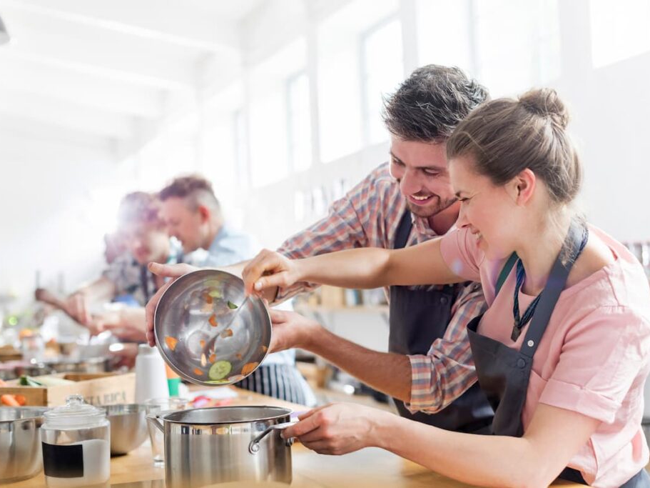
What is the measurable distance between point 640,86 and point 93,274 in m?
10.5

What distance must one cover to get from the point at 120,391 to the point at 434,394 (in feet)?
3.20

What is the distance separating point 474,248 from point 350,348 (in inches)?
14.3

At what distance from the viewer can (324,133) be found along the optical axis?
6915 mm

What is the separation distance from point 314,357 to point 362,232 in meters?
4.64

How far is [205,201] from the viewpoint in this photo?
3.65 metres

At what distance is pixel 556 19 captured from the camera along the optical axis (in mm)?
4398

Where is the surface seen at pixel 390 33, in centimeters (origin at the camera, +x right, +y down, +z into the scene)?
(50, -159, 632)

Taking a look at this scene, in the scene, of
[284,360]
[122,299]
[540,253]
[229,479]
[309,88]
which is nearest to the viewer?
[229,479]

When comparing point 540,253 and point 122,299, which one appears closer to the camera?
point 540,253

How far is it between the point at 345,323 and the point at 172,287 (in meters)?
4.86

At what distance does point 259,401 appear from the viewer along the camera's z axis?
2744 millimetres

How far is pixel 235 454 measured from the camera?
4.41 feet

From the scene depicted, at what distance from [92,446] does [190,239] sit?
2162 mm

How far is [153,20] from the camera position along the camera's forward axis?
25.0 feet

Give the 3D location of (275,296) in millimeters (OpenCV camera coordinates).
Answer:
(-127, 134, 2135)

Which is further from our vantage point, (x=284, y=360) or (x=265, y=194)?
(x=265, y=194)

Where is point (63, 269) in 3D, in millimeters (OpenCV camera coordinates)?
(-3976, 390, 12530)

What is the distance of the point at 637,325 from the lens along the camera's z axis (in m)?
1.44

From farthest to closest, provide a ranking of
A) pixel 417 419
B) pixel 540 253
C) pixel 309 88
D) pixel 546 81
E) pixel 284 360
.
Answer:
pixel 309 88 > pixel 546 81 > pixel 284 360 > pixel 417 419 > pixel 540 253

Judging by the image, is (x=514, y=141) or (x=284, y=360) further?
(x=284, y=360)

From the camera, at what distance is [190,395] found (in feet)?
9.21

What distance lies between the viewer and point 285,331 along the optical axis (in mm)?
1826
